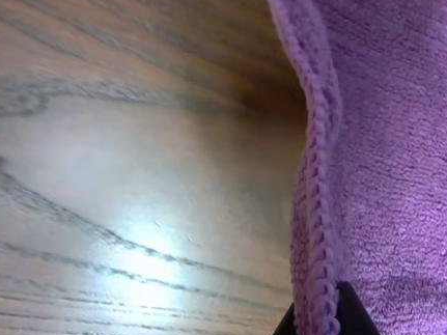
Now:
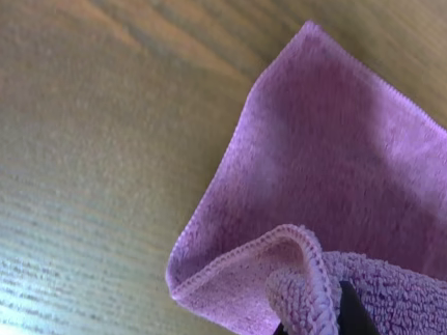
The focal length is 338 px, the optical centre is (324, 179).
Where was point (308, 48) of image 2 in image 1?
out of view
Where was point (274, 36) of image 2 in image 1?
out of view
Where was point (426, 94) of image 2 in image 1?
out of view
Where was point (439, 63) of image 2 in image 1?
out of view
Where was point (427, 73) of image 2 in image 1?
out of view
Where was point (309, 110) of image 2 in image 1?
out of view
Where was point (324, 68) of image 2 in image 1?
out of view
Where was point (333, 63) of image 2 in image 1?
out of view
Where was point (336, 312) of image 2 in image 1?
on the gripper
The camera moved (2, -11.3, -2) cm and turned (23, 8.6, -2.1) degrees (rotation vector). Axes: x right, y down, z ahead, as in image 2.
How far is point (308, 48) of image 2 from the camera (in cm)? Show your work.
In image 1: out of view, so can't triangulate
Depth by eye ~ 19.9 cm
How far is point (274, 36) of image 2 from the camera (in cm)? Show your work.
In image 1: out of view, so can't triangulate
Depth by eye ~ 19.2 cm
